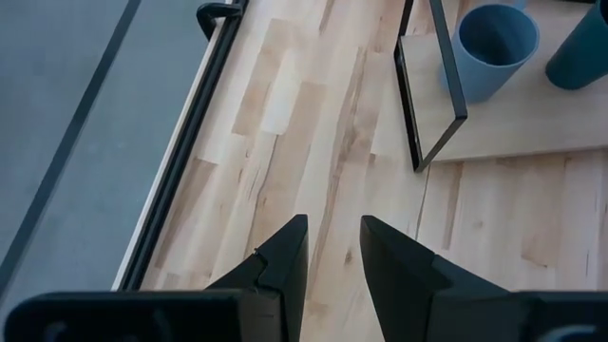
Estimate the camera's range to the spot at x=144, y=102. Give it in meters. 1.516 m, roughly.
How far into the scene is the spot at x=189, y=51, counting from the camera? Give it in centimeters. 156.5 cm.
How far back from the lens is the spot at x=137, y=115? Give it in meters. Looks like 1.501 m.
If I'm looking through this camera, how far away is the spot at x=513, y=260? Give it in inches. 15.7 in, roughly.
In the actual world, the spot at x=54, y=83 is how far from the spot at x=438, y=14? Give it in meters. Around 1.983 m.
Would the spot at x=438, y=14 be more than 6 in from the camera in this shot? yes
